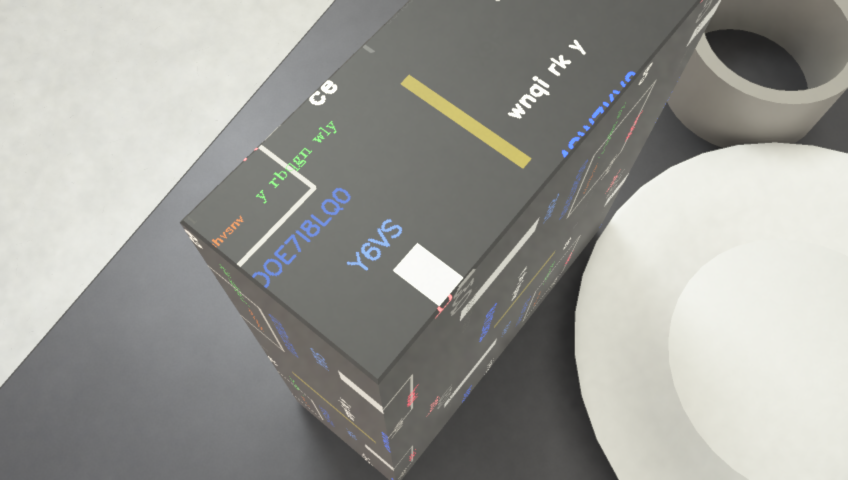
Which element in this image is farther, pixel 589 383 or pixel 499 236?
pixel 589 383

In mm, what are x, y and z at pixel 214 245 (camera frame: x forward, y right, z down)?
(179, -48, 1)

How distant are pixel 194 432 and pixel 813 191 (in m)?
0.33

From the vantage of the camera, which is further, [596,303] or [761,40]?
[761,40]

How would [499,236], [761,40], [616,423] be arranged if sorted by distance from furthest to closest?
[761,40] > [616,423] > [499,236]

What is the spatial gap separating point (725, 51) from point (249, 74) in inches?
38.01

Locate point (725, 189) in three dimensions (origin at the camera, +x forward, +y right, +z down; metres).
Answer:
(0.401, 0.155, -0.026)

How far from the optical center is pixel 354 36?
17.82 inches

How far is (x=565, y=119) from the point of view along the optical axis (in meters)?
0.19

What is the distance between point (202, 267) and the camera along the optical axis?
0.40 m

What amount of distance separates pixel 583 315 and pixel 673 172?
0.304ft

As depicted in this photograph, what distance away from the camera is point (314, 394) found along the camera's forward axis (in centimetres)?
28.3

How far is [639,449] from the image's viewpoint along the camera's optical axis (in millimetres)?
347

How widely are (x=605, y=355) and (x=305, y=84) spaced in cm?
22.0

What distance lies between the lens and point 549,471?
35.7 centimetres

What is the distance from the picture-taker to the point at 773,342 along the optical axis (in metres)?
0.38

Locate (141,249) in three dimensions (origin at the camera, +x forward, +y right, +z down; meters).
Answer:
(0.398, -0.144, 0.005)

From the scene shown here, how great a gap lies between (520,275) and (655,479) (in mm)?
146

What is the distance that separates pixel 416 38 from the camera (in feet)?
0.67

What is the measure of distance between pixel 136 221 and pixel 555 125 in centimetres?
108.8

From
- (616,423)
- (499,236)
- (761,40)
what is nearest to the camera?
(499,236)

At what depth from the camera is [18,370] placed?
0.37 m

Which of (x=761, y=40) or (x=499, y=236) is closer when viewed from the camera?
(x=499, y=236)
